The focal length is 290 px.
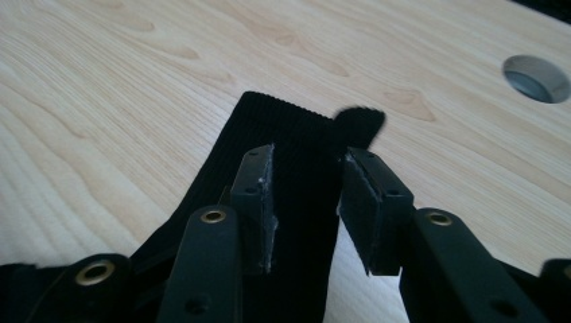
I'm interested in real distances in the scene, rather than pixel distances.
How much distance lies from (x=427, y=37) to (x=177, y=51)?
199 mm

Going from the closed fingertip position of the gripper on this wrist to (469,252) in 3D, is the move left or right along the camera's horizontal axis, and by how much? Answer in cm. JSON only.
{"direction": "right", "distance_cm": 2.9}

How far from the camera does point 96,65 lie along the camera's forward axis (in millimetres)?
209

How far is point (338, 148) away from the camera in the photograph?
0.585ft

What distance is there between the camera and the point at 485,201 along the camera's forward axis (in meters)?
0.168

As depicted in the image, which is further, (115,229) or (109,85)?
(109,85)

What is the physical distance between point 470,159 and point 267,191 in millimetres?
155

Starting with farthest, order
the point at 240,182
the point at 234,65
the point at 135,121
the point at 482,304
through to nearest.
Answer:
the point at 234,65, the point at 135,121, the point at 240,182, the point at 482,304

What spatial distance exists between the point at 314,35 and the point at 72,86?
179 millimetres

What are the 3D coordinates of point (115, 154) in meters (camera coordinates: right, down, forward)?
(-0.102, -0.004, 0.175)

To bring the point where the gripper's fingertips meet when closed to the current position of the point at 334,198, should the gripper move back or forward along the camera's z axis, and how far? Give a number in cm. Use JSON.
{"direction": "forward", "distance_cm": 5.0}

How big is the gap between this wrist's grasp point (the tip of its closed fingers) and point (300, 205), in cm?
5.1

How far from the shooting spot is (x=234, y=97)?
19.9cm

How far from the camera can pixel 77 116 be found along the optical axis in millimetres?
187

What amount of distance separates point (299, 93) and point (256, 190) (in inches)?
5.43

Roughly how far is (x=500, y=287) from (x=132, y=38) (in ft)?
0.854

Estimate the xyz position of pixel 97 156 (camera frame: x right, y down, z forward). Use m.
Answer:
(-0.112, -0.003, 0.173)

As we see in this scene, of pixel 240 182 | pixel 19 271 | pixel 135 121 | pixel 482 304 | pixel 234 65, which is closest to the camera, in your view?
pixel 482 304

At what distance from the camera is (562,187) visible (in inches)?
6.87

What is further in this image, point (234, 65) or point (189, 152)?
point (234, 65)

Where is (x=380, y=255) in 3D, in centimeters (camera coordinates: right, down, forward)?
(2.5, 2.5, 7.8)

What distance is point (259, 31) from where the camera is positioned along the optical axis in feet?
0.764

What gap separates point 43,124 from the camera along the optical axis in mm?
183

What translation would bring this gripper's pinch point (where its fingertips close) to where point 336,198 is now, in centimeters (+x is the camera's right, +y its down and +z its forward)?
(1.9, 1.4, 5.0)

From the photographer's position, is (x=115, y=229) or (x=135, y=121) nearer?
(x=115, y=229)

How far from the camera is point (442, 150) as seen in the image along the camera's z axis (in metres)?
0.184

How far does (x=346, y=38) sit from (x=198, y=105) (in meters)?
0.129
